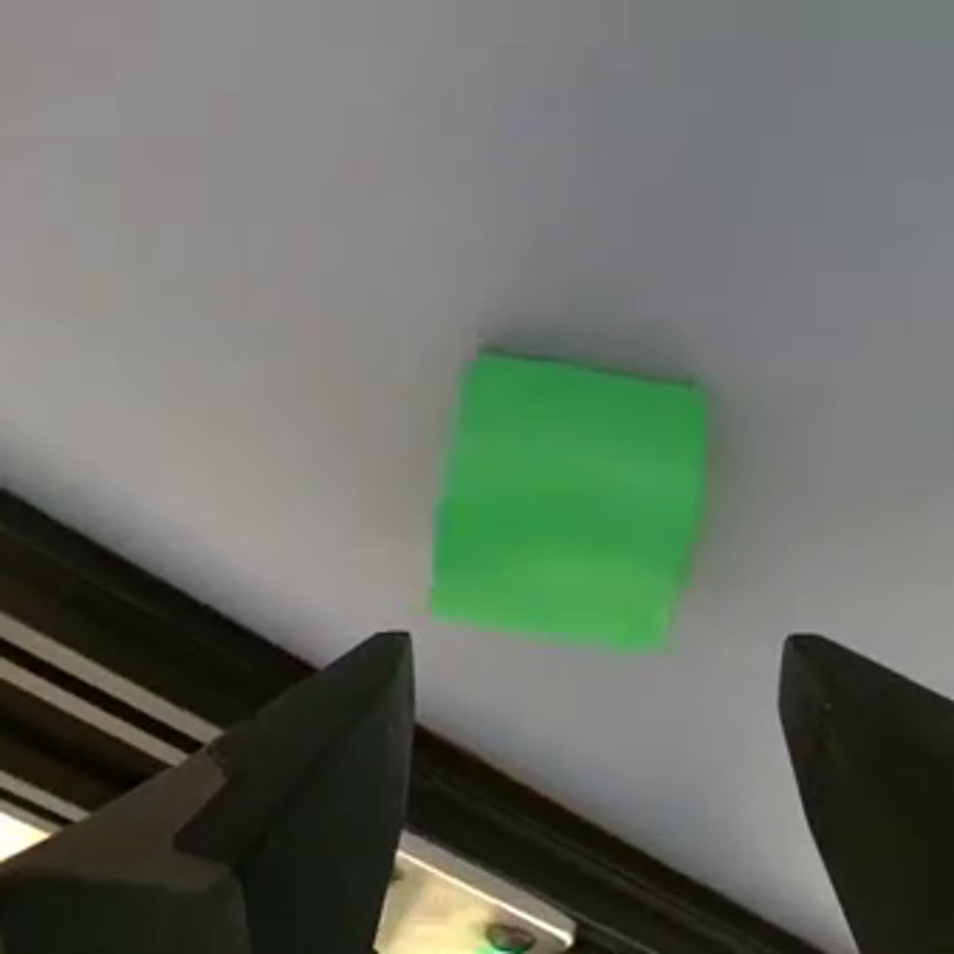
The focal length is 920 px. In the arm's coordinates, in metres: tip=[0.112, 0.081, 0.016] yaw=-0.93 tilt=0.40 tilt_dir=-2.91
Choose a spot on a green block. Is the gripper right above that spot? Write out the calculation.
Green block: at (568, 509)
Where the gripper would land: (633, 525)
Gap right in the picture ≈ -0.007 m
Gap up in the picture ≈ 0.019 m
Picture right, in the arm's axes = (cos(yaw), sin(yaw)) = (cos(-0.93), sin(-0.93)) = (0.598, -0.802)
Picture up, in the arm's axes = (-sin(yaw), cos(yaw)) = (0.802, 0.598)
Move = gap right · picture right + gap up · picture up = -0.007 · (0.598, -0.802) + 0.019 · (0.802, 0.598) = (0.011, 0.017) m
New position = tip + move = (0.112, 0.081) + (0.011, 0.017) = (0.123, 0.098) m
Length of the move = √(0.011² + 0.017²) = 0.02025 m
Lined up (within 0.02 m)? 0.02025 ≥ 0.02, so no
